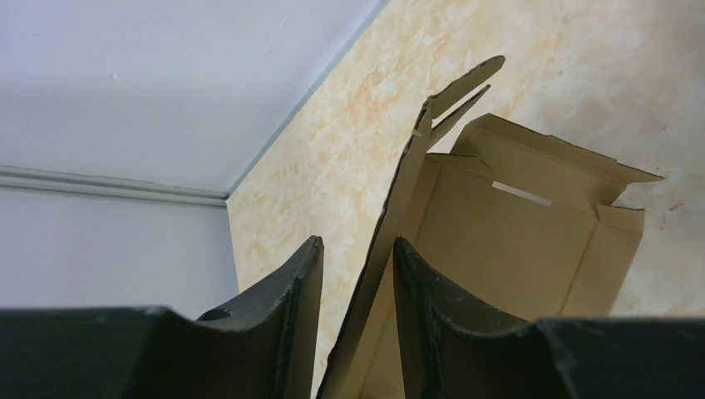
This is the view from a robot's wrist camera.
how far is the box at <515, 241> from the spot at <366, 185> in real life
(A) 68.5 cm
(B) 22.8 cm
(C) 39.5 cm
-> (B)
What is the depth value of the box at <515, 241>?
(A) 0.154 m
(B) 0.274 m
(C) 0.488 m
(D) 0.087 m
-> (B)
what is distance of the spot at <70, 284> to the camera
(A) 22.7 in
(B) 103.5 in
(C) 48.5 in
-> (A)
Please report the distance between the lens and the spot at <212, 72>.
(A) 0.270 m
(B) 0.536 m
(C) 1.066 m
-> (B)
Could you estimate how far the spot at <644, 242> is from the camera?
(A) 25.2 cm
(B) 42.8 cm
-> (A)
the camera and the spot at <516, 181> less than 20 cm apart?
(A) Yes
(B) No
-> (B)
